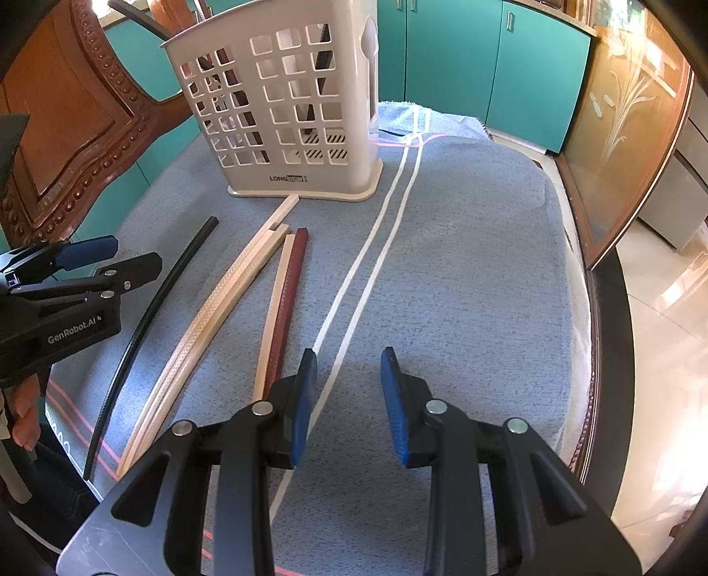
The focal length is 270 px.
### What's the camera's distance to the blue cloth near (464, 266) (mm)? Digits only.
154

### So how far away from us is the black chopstick near (150, 318) in this picture (mm)? Digits only.
153

### camera to the grey slotted utensil holder near (288, 110) distance pls
In mm, please. Digits only.
143

### How far away does pixel (250, 402) sit from the point where this was shot (mm)? Digits only.
123

### Estimate depth: pixel (217, 429). In mm, please. Digits only.
69

### In this picture, how far from the camera is pixel (372, 386) (mm)? Digits only.
124

